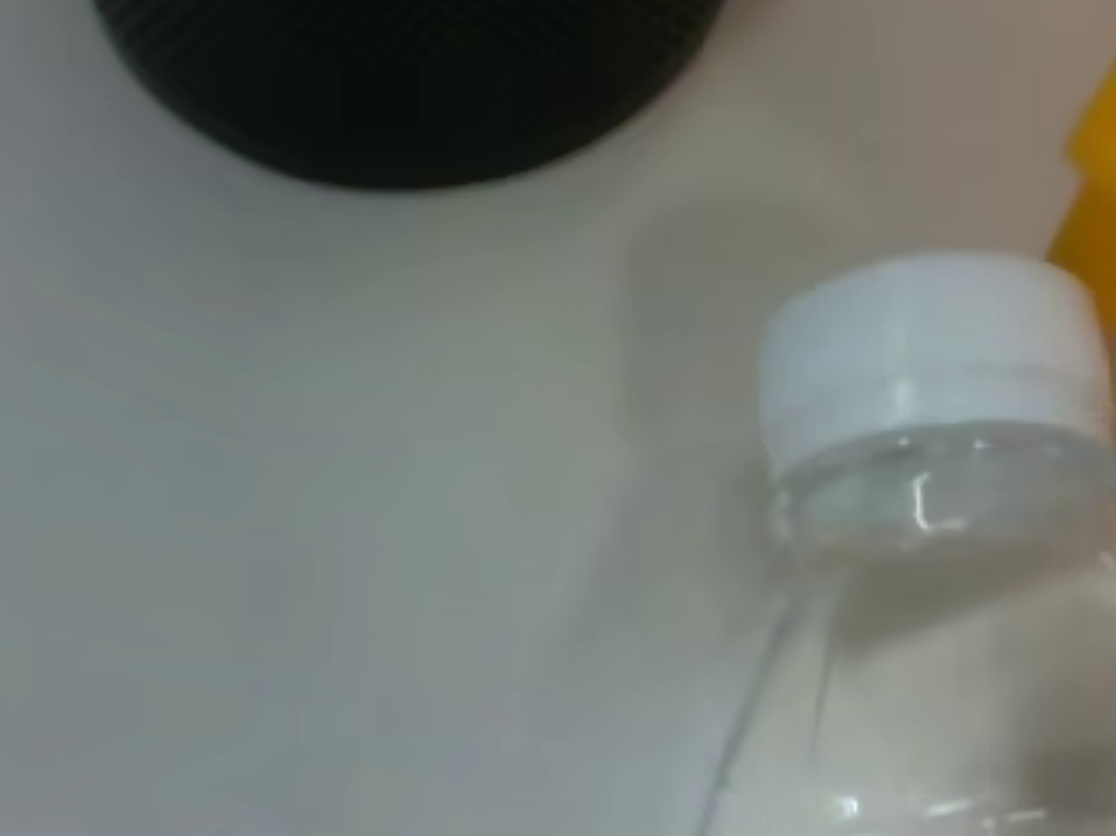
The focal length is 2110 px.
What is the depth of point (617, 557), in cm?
22.2
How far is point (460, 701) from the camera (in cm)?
21.7
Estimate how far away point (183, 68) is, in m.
0.231
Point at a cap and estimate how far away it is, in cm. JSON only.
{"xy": [935, 337], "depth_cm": 18.6}
